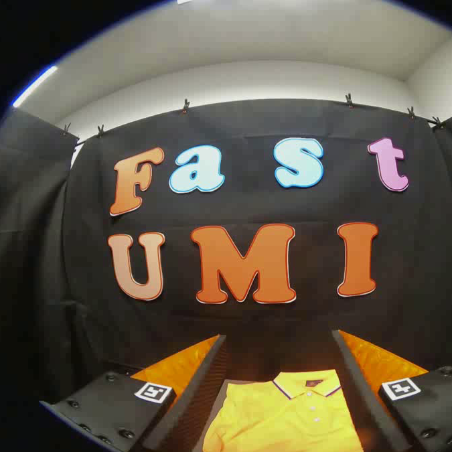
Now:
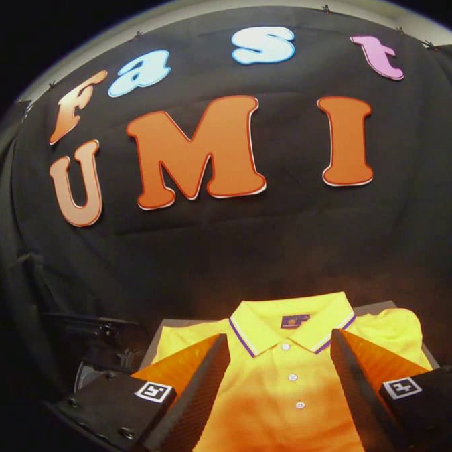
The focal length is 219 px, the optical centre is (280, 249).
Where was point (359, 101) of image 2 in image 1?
[370, 224]
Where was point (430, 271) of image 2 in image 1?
[424, 351]
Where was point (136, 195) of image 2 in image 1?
[195, 290]
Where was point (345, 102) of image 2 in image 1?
[358, 226]
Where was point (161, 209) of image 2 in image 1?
[215, 304]
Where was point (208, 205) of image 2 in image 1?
[252, 306]
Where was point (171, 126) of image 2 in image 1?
[228, 242]
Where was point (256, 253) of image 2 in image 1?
[284, 342]
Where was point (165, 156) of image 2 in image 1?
[222, 266]
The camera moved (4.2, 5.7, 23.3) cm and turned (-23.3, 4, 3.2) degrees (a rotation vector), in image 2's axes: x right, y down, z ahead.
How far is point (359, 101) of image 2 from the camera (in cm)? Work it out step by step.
In image 1: (370, 224)
Lens distortion: too large to triangulate
Estimated depth ≈ 44.9 cm
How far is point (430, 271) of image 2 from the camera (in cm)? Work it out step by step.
In image 1: (424, 351)
Lens distortion: too large to triangulate
Estimated depth ≈ 70.9 cm
